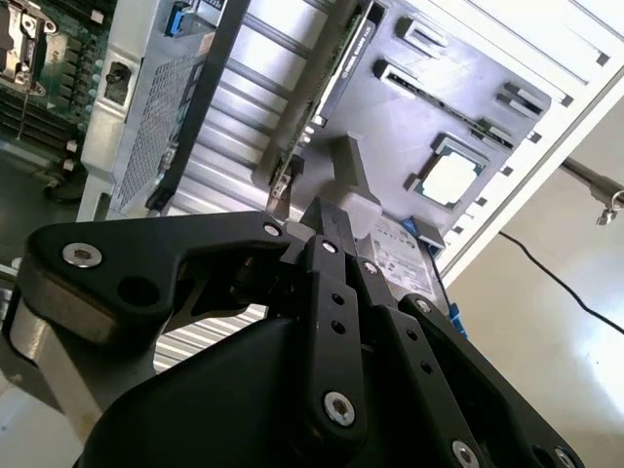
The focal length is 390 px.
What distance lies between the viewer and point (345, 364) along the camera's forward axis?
0.234 feet

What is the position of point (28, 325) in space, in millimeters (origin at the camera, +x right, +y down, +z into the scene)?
(-51, 17, 69)

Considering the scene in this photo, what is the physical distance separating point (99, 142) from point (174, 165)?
0.17 metres

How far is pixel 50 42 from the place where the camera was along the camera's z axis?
31.0cm

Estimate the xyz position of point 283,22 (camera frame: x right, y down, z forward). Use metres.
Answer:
(-0.023, -0.178, 0.324)

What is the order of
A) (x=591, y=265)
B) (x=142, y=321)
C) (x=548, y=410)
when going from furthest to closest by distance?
(x=548, y=410) > (x=591, y=265) > (x=142, y=321)

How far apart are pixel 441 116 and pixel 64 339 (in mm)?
359

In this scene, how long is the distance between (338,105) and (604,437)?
9.023 feet

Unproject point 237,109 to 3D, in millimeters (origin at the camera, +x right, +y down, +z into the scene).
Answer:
(-69, -116, 362)

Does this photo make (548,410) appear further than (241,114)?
Yes

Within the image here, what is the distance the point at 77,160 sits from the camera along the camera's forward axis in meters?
0.36

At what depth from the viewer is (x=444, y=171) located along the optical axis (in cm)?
37.0

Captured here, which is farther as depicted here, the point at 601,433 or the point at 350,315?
the point at 601,433

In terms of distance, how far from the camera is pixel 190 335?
525 millimetres

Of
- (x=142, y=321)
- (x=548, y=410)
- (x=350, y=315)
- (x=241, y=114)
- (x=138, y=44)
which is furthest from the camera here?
(x=548, y=410)

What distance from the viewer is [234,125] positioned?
1.212 ft

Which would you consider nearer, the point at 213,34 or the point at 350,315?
the point at 350,315

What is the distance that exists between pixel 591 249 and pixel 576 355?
2.034 ft

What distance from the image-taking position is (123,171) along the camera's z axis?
232 millimetres

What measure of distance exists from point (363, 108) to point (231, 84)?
122 mm

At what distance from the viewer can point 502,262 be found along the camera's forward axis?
1.52 metres

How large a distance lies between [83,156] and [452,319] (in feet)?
0.93

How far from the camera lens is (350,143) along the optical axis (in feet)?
1.14
